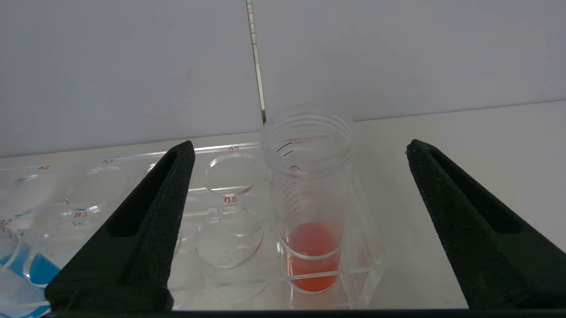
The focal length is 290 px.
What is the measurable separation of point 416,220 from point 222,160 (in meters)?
0.169

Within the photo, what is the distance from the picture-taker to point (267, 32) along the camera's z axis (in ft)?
0.745

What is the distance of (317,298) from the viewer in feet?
0.594

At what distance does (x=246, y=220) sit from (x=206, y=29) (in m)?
0.150

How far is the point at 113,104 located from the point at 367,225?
0.247 metres

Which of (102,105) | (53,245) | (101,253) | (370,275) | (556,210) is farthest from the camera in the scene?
(102,105)

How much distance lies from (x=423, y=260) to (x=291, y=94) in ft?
0.571

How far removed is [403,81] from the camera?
26.9cm

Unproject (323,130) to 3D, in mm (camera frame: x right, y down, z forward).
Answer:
(42, -26, 277)

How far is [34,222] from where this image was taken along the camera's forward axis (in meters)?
0.156

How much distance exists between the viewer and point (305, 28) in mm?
227

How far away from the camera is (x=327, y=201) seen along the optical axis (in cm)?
21.6

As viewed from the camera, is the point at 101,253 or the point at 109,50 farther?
the point at 109,50

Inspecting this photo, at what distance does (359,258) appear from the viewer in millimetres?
200

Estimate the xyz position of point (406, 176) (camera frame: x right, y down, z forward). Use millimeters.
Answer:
(112, 17, 251)

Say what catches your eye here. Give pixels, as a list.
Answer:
- red-pigment tube (309,199)

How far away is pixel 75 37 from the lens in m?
0.218

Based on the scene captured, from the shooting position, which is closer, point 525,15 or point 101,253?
point 101,253
